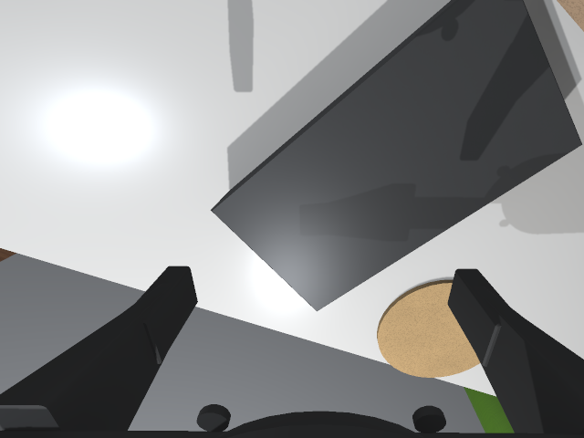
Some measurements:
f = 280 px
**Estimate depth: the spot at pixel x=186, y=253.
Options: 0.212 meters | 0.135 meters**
0.212 meters

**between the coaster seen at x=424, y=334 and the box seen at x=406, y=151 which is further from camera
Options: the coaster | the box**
the coaster

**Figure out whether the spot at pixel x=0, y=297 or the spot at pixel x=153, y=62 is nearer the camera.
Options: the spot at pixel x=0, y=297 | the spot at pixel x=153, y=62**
the spot at pixel x=153, y=62

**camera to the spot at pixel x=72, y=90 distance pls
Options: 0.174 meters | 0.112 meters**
0.174 meters

